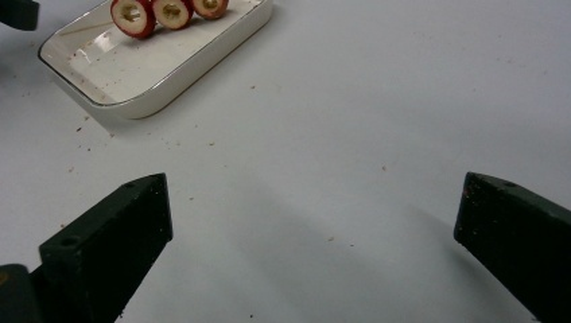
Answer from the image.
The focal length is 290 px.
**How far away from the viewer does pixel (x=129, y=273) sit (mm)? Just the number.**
69

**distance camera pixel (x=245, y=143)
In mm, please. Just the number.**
150

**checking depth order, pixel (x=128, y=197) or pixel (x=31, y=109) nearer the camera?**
pixel (x=128, y=197)

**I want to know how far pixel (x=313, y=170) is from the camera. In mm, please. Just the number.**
132

